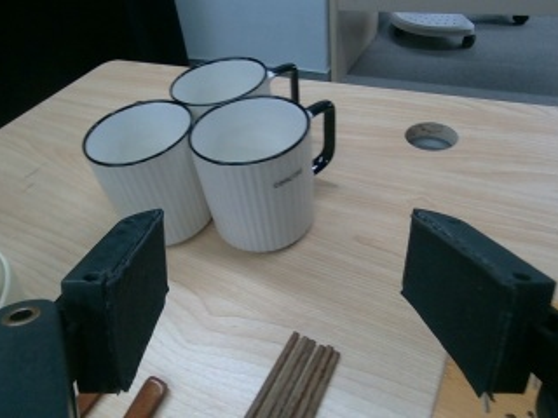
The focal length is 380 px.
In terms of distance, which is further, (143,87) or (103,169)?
(143,87)

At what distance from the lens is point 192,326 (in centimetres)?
26.5

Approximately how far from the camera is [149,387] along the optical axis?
229 mm

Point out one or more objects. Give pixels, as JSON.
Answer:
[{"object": "mugs", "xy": [234, 157]}]

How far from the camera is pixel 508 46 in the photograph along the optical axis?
169.3 cm

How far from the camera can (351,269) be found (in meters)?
0.29

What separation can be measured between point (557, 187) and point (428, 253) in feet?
1.00

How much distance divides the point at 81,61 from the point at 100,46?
112 mm

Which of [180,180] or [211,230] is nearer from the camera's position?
[180,180]

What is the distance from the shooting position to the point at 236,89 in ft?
1.16

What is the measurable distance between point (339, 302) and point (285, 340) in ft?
0.15

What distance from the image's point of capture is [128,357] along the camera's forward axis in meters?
0.07

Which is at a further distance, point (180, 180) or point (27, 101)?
point (27, 101)

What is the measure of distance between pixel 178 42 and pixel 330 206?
4.737 feet

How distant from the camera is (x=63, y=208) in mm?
374

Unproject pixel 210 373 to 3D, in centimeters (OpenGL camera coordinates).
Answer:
(-4.5, -10.6, -24.0)

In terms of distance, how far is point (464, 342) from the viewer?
81mm

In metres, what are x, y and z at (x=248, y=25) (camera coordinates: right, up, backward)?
(-0.133, 0.792, -1.618)
